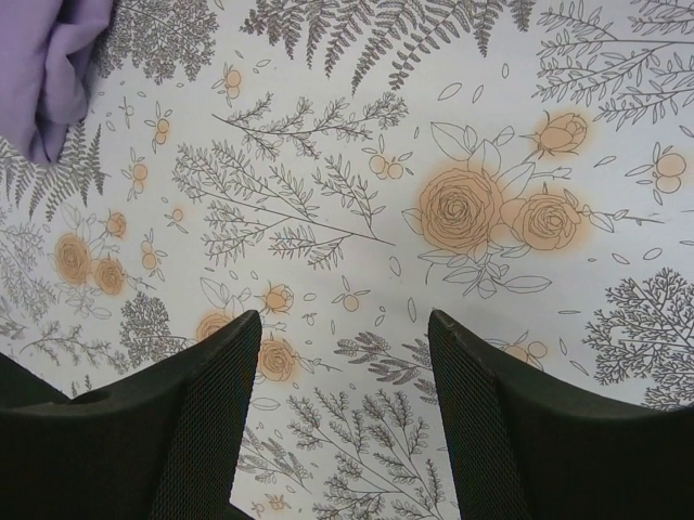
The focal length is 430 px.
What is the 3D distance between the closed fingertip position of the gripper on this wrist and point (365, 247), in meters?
0.088

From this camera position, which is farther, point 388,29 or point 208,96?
point 208,96

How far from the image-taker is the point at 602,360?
19.4 cm

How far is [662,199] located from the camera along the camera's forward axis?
0.585ft

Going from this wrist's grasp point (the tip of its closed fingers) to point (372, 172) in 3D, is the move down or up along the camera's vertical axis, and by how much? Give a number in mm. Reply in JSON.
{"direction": "up", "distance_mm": 68}

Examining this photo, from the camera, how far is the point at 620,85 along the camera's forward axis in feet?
0.588

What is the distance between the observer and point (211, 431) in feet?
0.318

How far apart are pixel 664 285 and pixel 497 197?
0.080 metres

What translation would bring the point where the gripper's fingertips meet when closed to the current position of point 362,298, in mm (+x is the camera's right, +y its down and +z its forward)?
(10, -1, 86)

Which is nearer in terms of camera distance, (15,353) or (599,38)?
(599,38)

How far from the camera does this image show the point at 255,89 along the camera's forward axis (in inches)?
9.70

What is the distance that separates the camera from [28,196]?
335 mm

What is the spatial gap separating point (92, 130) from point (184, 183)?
92 mm

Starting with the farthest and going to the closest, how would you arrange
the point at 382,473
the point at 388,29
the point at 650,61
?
the point at 382,473
the point at 388,29
the point at 650,61

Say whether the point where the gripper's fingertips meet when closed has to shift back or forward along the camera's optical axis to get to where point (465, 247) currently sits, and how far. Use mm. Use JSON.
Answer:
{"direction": "forward", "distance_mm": 62}

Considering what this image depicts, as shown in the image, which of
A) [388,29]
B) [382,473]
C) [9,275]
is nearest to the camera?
[388,29]

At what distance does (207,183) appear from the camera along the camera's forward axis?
267 mm

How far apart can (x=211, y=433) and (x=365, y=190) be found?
15.8cm

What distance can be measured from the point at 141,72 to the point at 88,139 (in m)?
0.067

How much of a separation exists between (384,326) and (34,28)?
28.3 cm

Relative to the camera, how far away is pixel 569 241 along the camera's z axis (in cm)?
19.3

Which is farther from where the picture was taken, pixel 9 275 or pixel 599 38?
pixel 9 275

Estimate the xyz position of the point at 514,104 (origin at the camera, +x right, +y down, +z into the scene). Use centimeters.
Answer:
(7.7, -7.4, 19.6)

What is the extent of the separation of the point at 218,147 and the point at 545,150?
0.603 feet

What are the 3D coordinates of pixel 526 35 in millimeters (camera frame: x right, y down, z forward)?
(81, -104, 191)

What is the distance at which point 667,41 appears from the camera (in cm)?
17.2

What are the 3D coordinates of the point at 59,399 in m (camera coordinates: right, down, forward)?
(-0.239, 0.111, 0.349)
